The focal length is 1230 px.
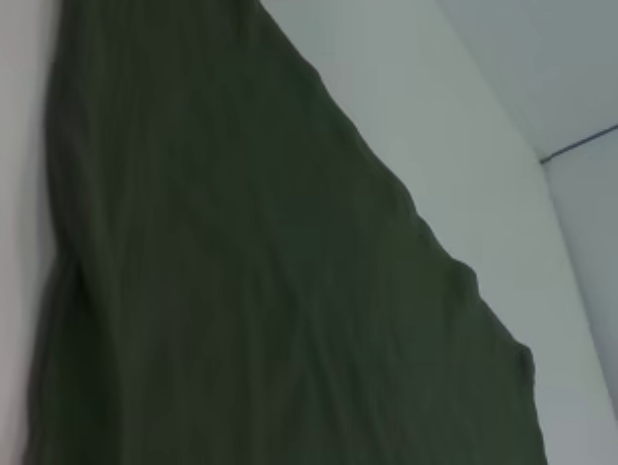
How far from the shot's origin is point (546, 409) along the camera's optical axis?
34.46 inches

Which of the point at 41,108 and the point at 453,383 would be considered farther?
the point at 453,383

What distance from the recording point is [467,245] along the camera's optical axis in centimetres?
85.6

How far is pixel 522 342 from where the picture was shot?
889 mm

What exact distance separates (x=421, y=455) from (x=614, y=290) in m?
0.680

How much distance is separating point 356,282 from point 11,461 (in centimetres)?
30.4

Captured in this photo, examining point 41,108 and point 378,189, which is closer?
point 41,108

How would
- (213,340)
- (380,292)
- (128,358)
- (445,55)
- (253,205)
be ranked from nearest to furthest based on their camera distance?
(128,358), (213,340), (253,205), (380,292), (445,55)

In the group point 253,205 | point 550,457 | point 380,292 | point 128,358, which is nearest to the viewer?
point 128,358

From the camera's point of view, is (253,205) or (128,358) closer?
(128,358)

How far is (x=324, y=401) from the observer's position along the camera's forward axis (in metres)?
0.505

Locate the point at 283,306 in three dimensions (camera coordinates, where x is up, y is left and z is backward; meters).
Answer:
(-0.030, 0.010, -0.507)

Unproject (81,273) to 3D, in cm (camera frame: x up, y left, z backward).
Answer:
(-1.2, 6.5, -36.1)

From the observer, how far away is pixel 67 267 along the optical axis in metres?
0.362

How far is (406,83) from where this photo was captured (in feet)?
2.941

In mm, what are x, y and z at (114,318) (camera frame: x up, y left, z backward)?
(-24, 55, -355)

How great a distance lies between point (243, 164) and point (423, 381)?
6.91 inches

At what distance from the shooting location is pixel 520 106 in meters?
1.277

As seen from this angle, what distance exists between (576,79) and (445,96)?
0.994 ft

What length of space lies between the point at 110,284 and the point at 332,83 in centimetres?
36.9

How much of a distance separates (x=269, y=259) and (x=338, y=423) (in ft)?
0.239

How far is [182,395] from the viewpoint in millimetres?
401

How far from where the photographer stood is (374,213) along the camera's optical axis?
675 millimetres
